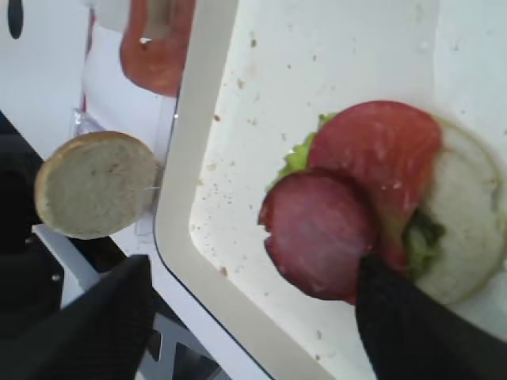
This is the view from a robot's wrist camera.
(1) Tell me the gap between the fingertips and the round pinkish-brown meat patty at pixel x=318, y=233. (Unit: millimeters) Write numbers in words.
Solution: Forty-nine millimetres.
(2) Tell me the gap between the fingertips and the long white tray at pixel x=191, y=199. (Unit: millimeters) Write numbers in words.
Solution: One hundred sixty-three millimetres.
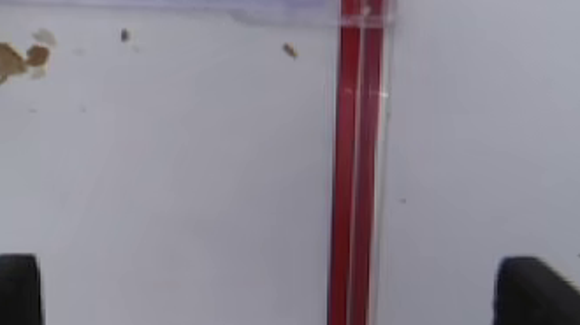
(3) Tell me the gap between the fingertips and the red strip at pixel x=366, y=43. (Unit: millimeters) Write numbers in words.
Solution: Ninety-one millimetres.
